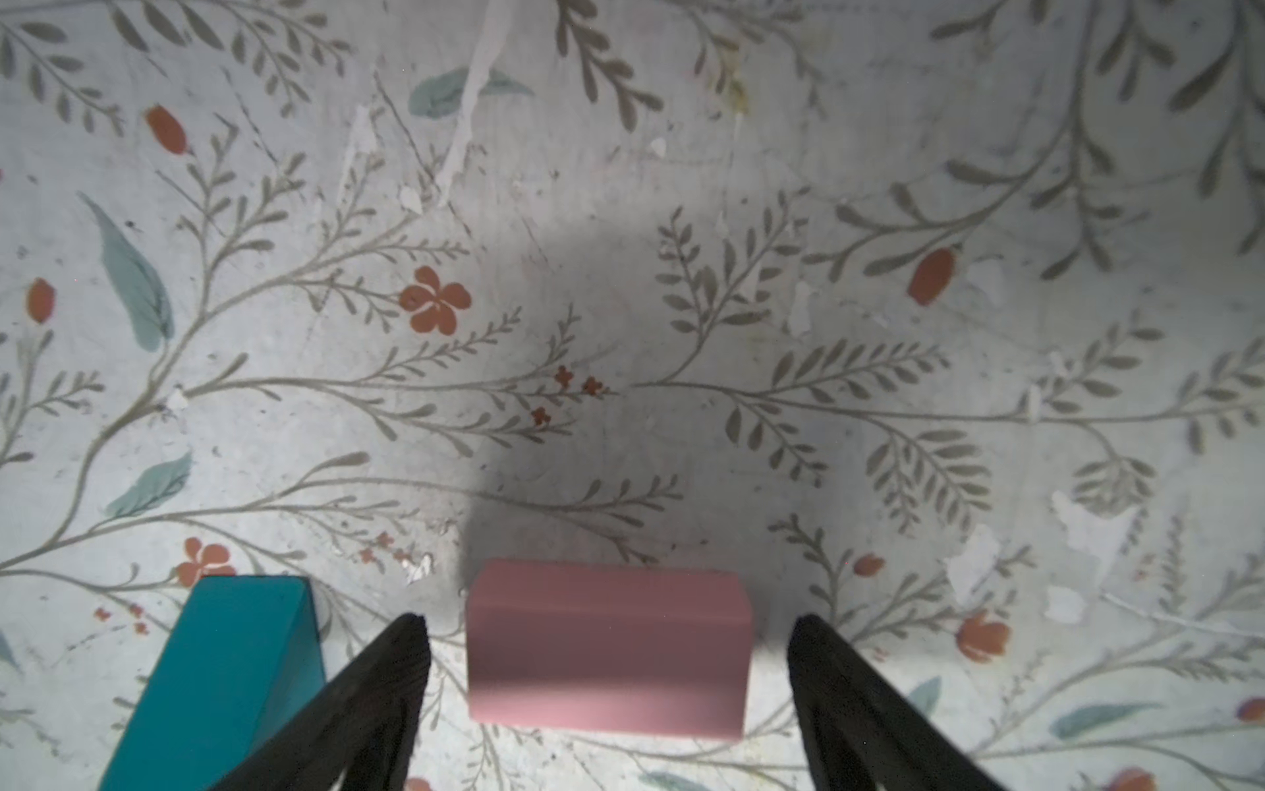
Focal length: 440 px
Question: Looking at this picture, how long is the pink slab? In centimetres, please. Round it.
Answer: Roughly 6 cm.

